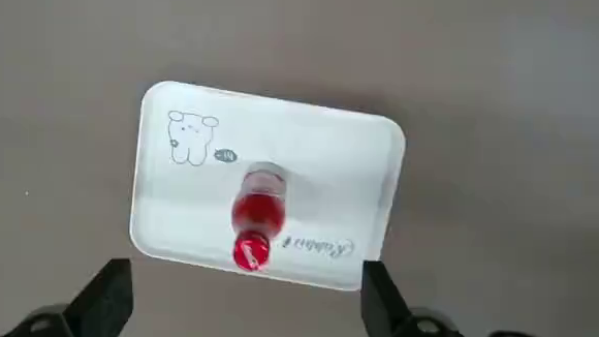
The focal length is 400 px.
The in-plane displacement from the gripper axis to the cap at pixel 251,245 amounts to 0.009 m to the left and 0.051 m down.
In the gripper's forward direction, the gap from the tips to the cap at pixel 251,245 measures 0.144 m.
